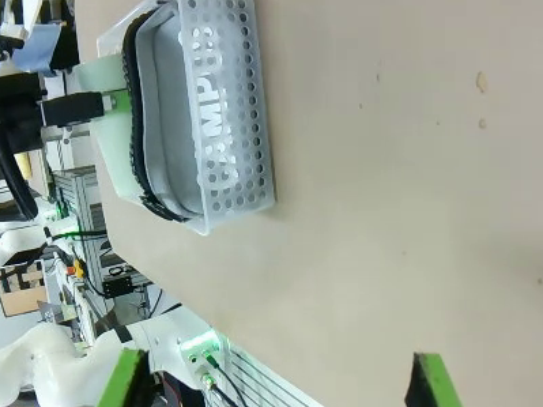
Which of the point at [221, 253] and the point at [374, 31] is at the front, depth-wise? the point at [374, 31]
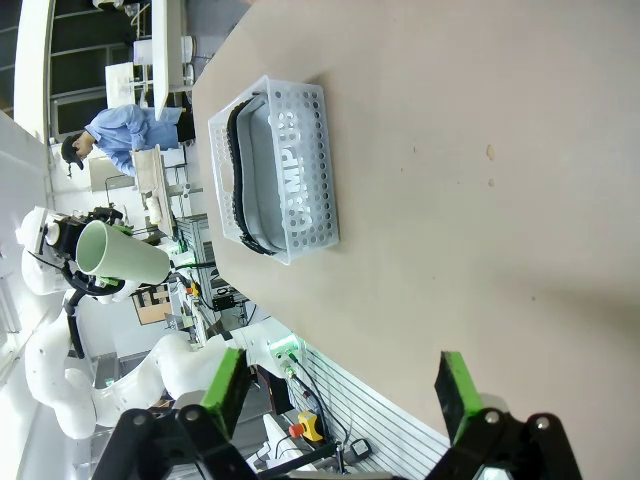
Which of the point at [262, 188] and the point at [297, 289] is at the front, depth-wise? the point at [262, 188]
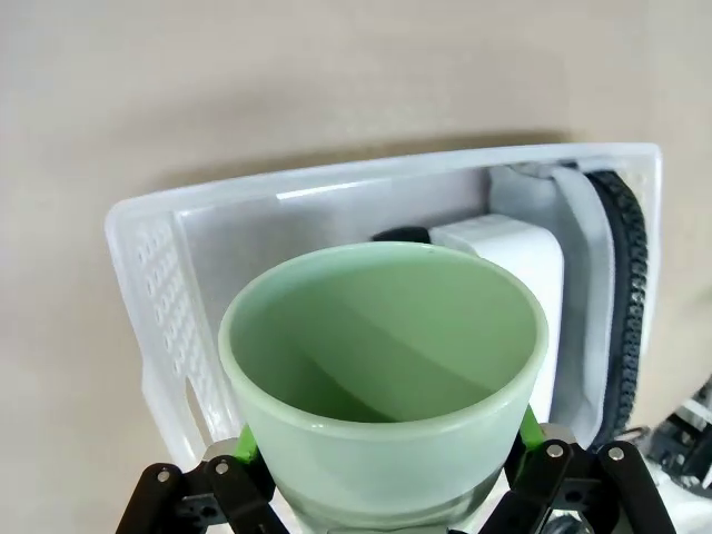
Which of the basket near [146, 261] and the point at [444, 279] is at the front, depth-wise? the point at [444, 279]
